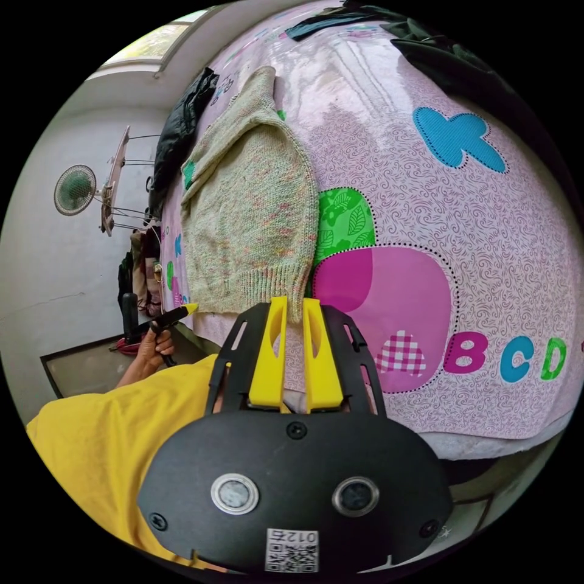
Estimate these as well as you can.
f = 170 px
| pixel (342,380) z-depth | 7 cm |
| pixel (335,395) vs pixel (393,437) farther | Pixel (335,395) |
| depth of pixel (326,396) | 6 cm |
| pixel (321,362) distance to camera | 7 cm |
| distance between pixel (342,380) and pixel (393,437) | 3 cm |
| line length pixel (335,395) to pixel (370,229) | 13 cm |
